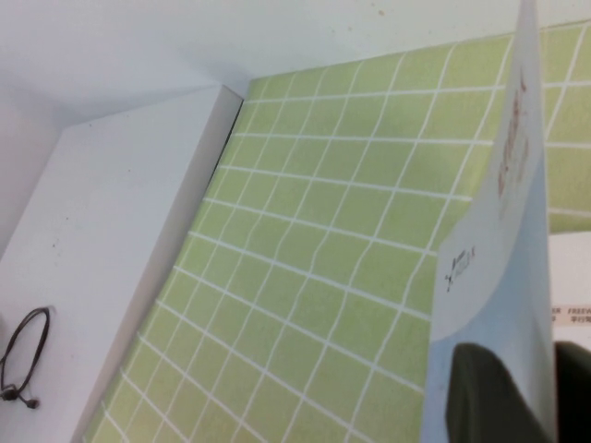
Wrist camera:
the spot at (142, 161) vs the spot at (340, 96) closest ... The spot at (340, 96).
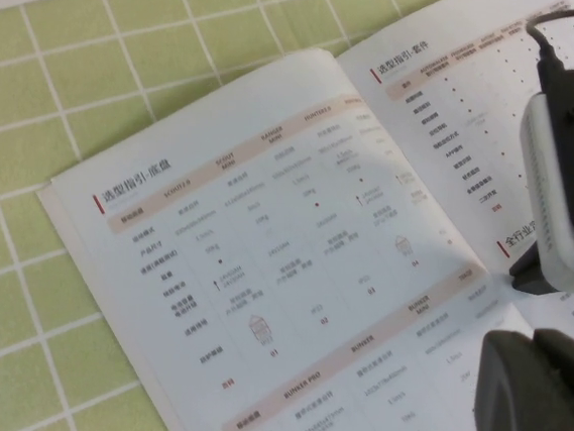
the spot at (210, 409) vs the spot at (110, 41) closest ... The spot at (210, 409).
